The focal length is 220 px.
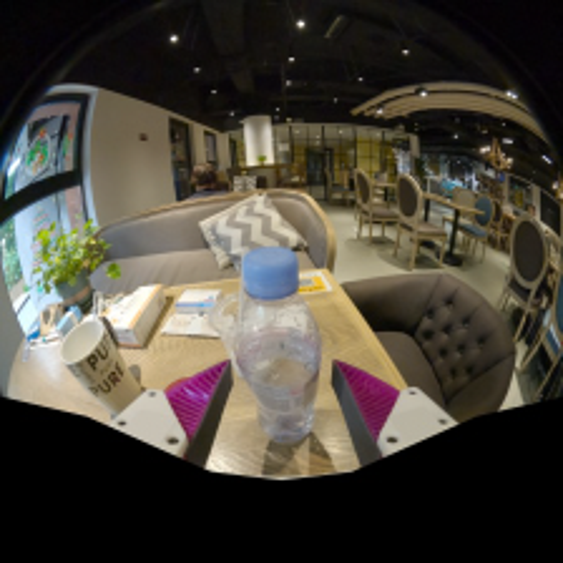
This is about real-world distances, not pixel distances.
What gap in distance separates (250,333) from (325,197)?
608.0 cm

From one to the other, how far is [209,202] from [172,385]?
1.292m

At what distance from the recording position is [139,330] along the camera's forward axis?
347mm

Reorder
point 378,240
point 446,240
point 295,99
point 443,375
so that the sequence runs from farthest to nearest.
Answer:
1. point 295,99
2. point 378,240
3. point 446,240
4. point 443,375

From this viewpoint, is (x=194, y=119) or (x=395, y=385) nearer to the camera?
(x=395, y=385)

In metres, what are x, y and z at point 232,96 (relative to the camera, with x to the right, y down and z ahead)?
(-1.058, -3.851, 3.259)

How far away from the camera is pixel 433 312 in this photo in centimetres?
59.2

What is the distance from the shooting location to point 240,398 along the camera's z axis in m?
0.266

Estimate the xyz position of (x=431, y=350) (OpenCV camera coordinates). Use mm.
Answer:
(484, 230, 568)

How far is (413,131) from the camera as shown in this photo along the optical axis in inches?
169.94

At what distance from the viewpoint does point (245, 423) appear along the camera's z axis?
0.230m

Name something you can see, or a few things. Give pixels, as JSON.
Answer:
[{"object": "wooden desk", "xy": [378, 340]}, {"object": "white mug", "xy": [99, 365]}]

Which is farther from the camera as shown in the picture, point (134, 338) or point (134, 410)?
point (134, 338)

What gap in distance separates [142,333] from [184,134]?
4514 millimetres

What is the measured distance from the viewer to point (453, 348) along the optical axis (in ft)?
1.554

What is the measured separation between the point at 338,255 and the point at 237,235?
162.0 cm

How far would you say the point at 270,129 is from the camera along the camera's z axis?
13.629ft

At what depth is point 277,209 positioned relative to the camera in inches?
52.25
